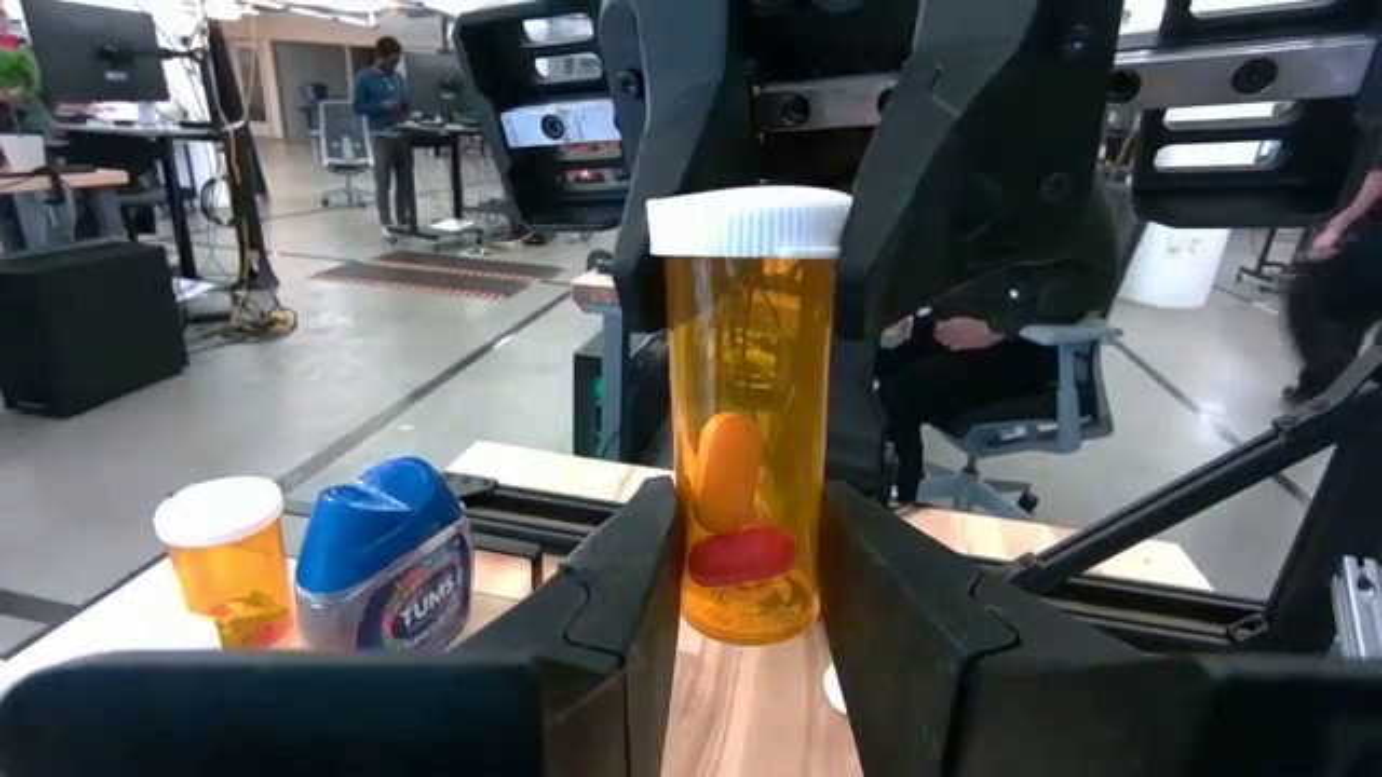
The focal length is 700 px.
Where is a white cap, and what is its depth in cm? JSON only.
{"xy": [752, 225], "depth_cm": 8.6}
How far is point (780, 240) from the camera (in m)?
0.087
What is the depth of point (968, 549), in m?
0.668
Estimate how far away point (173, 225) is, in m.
3.777
